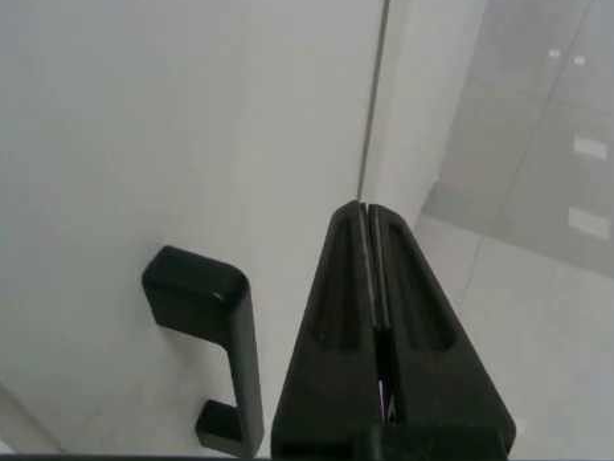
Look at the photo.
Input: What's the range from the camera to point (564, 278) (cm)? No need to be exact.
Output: 111cm
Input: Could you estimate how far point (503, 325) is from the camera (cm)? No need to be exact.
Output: 99cm
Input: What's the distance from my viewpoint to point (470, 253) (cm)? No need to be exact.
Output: 114cm
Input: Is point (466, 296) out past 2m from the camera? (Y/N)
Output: N
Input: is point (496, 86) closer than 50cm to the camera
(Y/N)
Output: N
